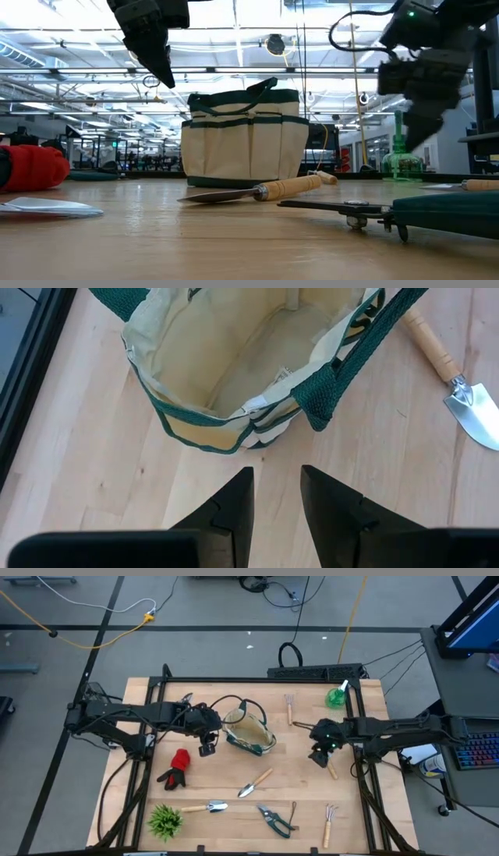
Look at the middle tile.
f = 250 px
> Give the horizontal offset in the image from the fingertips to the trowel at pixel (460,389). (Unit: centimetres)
Right: 20.5 cm
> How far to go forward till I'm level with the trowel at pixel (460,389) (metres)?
0.162 m
